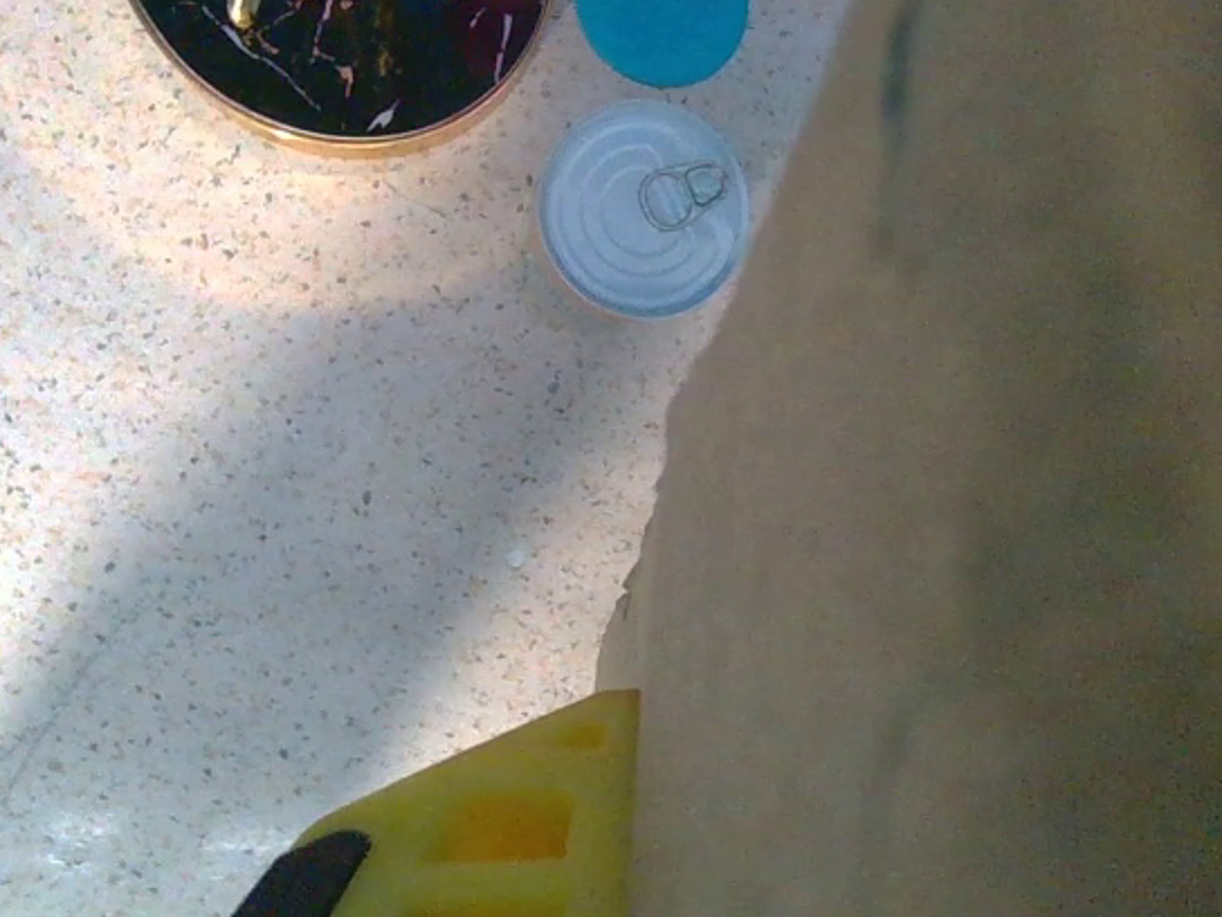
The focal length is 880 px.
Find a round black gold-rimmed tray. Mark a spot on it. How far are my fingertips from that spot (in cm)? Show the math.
Where the fingertips would meet: at (661, 738), depth: about 9.3 cm
Round black gold-rimmed tray: at (382, 64), depth: about 31.7 cm
Forward = object depth - fingertip depth = 31.7 - 9.3 = 22.4 cm
Right of the fingertips: about -9.8 cm
Down from the fingertips: about -16.3 cm
Distance = sqrt(forward^2 + right^2 + down^2) = sqrt(22.4^2 + (-9.8)^2 + (-16.3)^2) = 29.4 cm
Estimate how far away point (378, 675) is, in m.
0.35
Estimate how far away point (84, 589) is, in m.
0.32
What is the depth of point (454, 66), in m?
0.32
